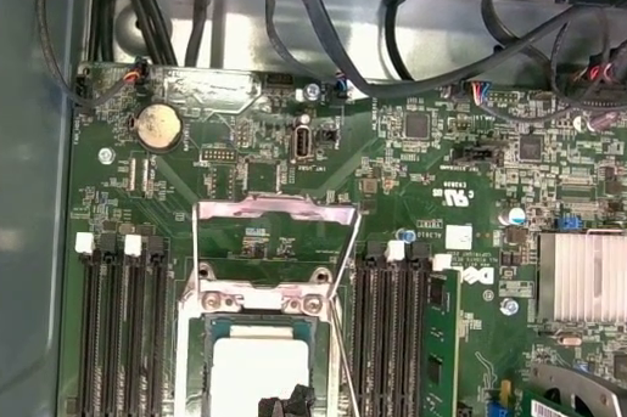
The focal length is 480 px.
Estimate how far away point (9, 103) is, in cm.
16.2
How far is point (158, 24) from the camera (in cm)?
23.7
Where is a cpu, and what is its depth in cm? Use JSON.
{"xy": [258, 377], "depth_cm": 21.6}
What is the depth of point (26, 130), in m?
0.178
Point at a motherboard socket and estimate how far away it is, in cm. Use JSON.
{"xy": [192, 401], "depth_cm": 22.0}
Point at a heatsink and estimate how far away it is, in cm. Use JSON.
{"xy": [587, 276], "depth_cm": 22.3}
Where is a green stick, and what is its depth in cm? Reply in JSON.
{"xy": [438, 347], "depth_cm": 21.0}
